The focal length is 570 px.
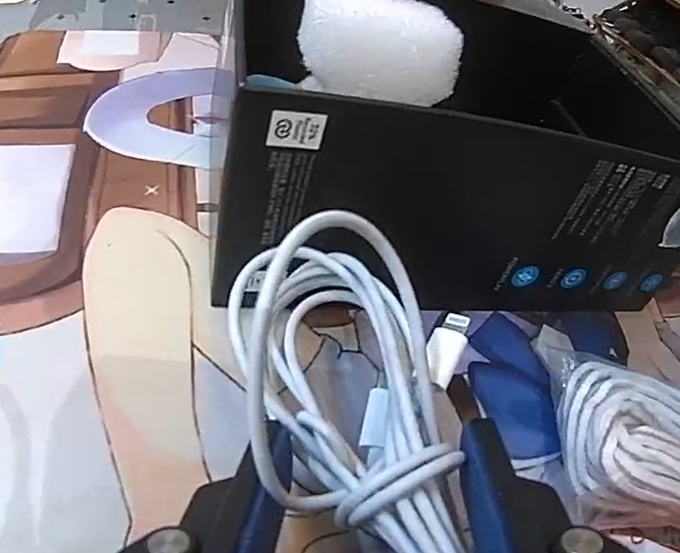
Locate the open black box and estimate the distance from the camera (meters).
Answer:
(456, 202), 0.154 meters

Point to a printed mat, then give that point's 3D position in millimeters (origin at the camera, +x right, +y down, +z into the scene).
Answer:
[13, 322], at (-97, 13, 147)

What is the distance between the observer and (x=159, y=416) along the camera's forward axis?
141 mm

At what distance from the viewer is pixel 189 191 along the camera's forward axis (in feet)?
0.667

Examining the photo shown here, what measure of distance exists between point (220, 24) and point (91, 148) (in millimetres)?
151

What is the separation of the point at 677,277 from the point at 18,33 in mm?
379

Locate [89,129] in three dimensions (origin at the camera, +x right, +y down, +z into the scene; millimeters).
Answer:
(-106, -62, 217)

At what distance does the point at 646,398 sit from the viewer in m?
0.152

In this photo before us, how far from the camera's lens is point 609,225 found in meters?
0.173

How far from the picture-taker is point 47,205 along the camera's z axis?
0.598 feet

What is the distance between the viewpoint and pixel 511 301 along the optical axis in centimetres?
19.4

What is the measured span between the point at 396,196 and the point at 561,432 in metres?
0.086

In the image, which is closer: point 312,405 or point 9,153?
point 312,405

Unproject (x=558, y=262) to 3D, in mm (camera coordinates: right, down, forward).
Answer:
(74, -5, 182)

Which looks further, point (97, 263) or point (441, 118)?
point (97, 263)

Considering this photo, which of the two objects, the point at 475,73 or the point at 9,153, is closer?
the point at 9,153

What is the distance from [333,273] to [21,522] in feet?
0.325

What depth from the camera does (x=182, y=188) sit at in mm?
204

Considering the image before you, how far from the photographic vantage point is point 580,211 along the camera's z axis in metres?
0.165
